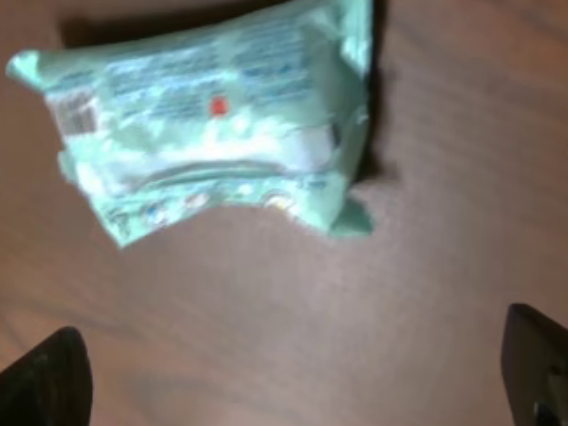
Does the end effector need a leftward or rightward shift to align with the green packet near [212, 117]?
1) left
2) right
1
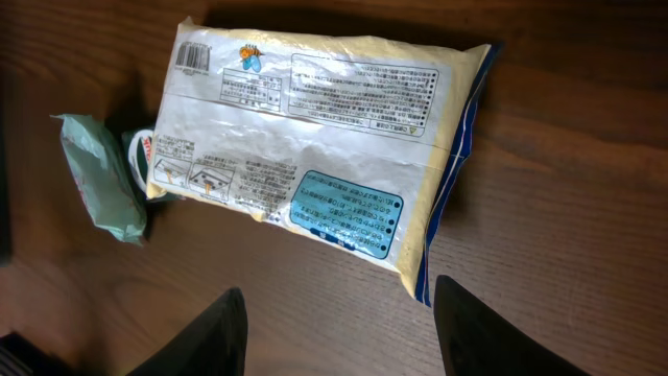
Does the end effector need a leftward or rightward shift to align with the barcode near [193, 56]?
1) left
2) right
1
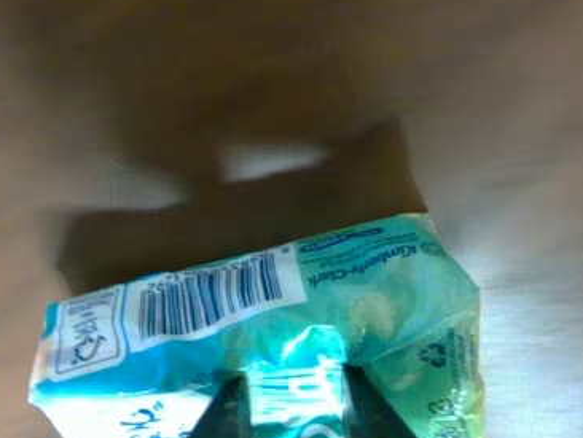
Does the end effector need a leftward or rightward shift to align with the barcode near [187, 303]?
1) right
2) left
2
